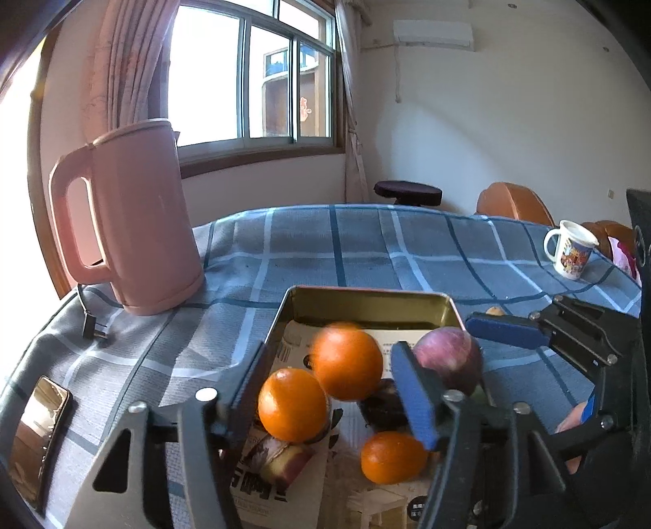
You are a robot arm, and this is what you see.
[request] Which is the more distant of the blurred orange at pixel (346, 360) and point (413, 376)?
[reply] The blurred orange at pixel (346, 360)
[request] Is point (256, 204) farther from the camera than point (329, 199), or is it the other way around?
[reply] Point (329, 199)
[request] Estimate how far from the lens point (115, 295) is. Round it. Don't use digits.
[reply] Twenty-four centimetres
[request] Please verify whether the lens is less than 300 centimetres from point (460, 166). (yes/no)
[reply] Yes
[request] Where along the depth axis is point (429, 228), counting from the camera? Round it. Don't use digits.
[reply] Thirty-nine centimetres
